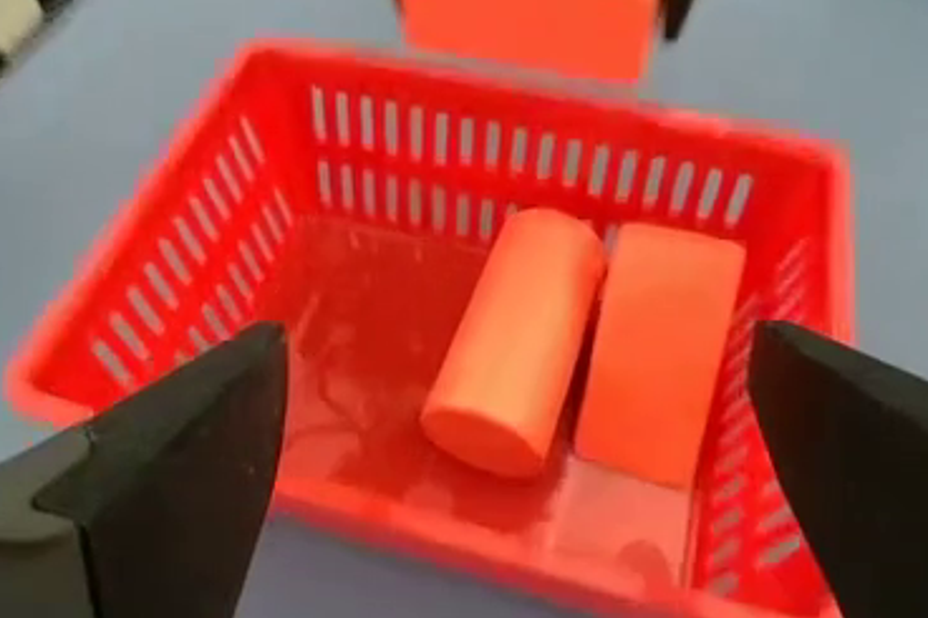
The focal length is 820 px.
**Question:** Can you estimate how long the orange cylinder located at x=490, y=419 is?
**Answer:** 63 mm

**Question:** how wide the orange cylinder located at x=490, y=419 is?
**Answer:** 27 mm

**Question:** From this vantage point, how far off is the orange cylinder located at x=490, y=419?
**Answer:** 170 mm

